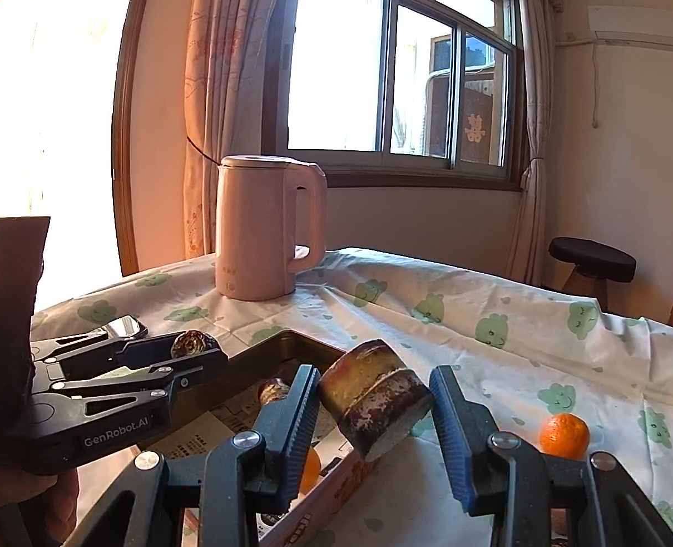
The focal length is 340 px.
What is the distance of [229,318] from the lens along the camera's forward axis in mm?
456

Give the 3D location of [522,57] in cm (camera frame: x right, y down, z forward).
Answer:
(123.1, -152.5, 175.0)

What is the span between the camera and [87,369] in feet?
0.541

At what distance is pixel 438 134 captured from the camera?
1.756 meters

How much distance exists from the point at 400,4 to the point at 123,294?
1.745 meters

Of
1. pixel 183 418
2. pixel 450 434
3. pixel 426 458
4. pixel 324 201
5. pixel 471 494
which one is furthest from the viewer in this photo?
pixel 324 201

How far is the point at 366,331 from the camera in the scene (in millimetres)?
421

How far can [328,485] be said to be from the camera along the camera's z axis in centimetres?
17.3

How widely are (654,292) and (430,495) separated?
2.449m

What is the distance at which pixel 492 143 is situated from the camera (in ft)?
6.658

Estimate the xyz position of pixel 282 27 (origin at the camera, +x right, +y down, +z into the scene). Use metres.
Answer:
(-0.229, -0.930, 1.040)

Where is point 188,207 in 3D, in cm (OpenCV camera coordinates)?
(-49.1, -21.6, 103.8)

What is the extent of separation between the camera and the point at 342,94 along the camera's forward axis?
1.372 metres

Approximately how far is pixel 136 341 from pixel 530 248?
7.809ft

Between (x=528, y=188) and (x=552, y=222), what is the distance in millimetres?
420

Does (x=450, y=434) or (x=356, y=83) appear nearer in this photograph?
(x=450, y=434)

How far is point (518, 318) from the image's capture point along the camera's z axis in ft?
1.266

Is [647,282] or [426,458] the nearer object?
[426,458]

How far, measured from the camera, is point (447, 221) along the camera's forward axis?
5.854 ft

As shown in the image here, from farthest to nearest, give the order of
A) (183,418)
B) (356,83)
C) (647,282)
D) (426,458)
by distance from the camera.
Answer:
(647,282) > (356,83) > (183,418) > (426,458)

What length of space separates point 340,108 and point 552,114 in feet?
5.720

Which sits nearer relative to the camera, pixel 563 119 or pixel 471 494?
pixel 471 494

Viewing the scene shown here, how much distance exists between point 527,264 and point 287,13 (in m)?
2.075
